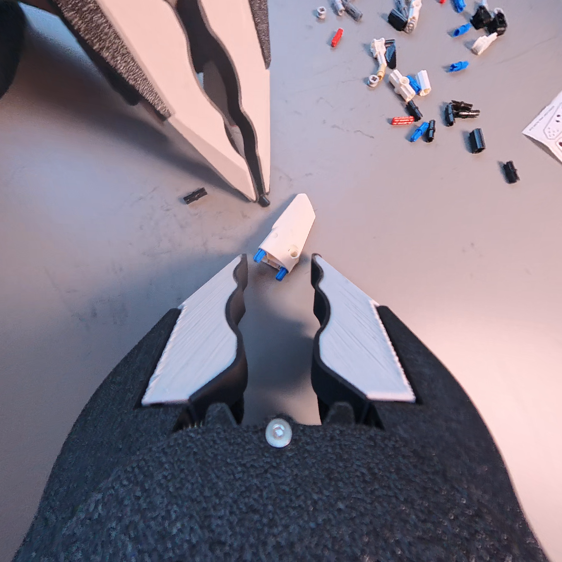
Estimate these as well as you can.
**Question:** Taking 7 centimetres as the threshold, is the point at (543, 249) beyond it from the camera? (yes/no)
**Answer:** yes

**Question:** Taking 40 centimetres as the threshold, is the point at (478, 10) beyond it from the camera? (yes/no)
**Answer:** no

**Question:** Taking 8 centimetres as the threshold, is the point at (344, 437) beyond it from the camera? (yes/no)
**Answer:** no

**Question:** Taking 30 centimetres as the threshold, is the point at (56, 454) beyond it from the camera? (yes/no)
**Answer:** no

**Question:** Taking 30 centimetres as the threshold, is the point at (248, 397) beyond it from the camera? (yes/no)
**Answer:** no

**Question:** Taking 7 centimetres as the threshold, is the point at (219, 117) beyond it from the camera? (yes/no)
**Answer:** yes

